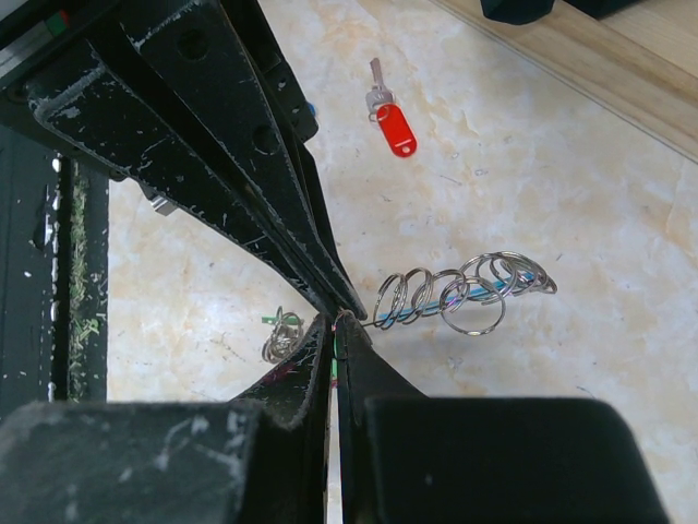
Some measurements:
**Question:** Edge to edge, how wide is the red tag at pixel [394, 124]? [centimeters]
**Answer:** approx. 2.2 cm

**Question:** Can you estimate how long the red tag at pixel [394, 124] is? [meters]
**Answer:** approx. 0.049 m

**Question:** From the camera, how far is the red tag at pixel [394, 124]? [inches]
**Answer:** approx. 14.0 in

